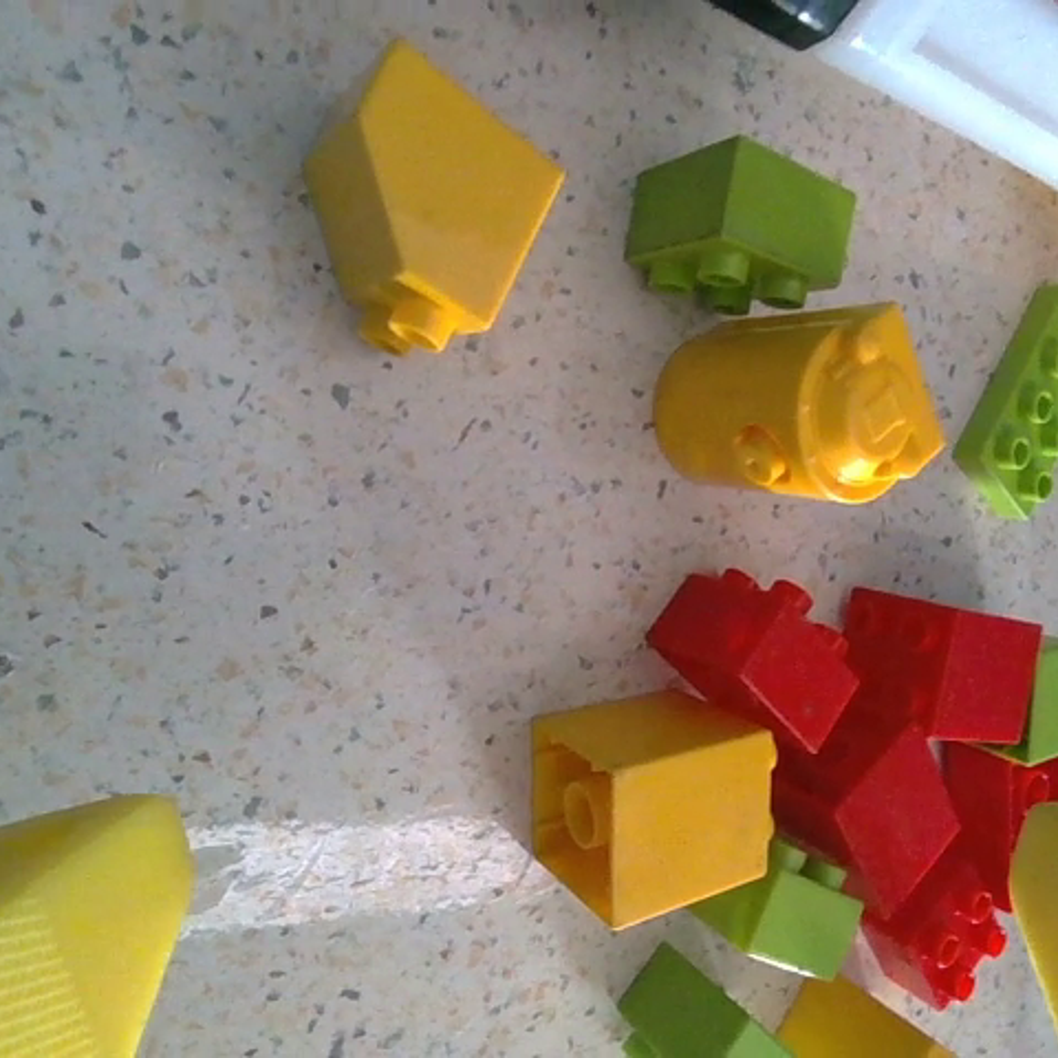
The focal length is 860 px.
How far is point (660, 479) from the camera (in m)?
0.190
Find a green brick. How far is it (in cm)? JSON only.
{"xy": [1019, 430], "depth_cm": 24.3}
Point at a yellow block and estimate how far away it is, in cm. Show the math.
Position in the image: (433, 197)
Opposite edges: (321, 139), (508, 289)
Apparent size = sqrt((508 - 321)**2 + (289 - 139)**2) = 240 px
Physical size ~ 3.6 cm
Distance from the camera = focal length * physical size / apparent size = 860 * 3.6 / 240 = 12.9 cm
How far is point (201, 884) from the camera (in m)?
0.148
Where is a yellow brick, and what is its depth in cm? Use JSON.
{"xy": [810, 406], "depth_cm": 15.2}
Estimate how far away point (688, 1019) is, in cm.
19.0
